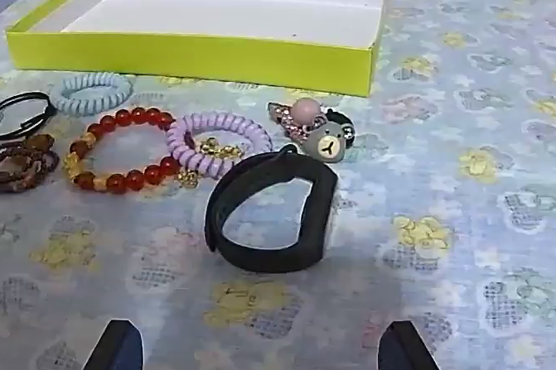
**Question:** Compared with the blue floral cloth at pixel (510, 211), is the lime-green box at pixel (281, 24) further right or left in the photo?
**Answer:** left

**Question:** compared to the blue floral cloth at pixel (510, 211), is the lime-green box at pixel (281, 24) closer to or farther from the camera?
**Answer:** farther

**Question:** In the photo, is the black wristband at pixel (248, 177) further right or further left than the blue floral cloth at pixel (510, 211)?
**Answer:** left

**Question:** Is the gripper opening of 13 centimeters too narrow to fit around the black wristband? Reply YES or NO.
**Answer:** NO.

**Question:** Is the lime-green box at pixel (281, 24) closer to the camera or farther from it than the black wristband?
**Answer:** farther

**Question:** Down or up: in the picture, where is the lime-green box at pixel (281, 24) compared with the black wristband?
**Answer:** up

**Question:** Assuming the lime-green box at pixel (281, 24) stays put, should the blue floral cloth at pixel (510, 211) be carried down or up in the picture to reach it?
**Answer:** up

